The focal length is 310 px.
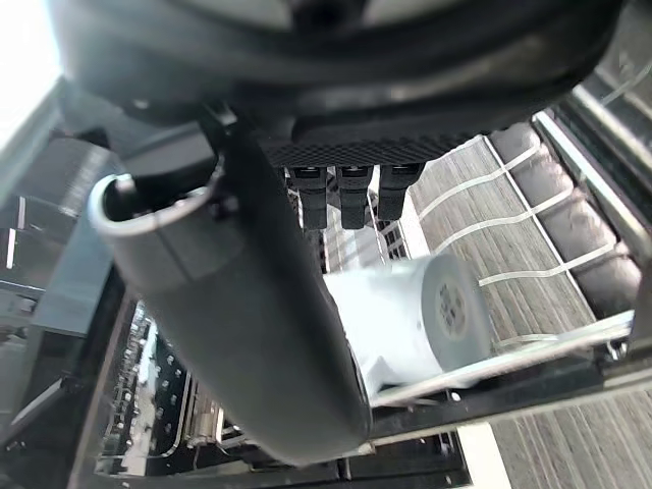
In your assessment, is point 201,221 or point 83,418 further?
point 83,418

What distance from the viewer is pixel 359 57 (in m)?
0.042

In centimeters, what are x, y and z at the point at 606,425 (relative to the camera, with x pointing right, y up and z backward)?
(39.9, -25.2, -43.3)

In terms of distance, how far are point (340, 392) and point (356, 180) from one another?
9.9 cm

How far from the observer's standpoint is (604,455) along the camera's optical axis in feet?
1.392

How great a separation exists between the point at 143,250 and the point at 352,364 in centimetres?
5.4

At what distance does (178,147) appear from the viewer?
45 mm

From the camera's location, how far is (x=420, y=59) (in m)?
0.042

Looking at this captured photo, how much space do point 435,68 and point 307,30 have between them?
0.74 inches

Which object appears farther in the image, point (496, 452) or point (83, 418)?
point (496, 452)

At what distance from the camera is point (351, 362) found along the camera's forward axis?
0.246 ft

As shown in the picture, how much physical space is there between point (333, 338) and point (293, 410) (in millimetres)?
17

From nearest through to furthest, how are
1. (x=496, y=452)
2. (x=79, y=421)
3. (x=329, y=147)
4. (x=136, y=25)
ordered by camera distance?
(x=136, y=25) → (x=329, y=147) → (x=79, y=421) → (x=496, y=452)

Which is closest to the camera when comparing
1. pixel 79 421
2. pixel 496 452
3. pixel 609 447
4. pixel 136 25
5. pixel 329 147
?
pixel 136 25

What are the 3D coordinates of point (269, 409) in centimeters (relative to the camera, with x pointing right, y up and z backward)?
(-1.2, -3.2, -6.2)

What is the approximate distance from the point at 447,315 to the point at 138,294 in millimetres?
195

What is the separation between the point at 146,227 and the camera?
0.140 feet

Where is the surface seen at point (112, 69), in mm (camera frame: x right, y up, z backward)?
(-30, 25, -42)

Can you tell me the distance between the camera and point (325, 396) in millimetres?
65

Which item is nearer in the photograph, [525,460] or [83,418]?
[83,418]

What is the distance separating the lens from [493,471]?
523 mm

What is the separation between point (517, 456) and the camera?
50.9cm

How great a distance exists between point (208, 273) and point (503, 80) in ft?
0.175
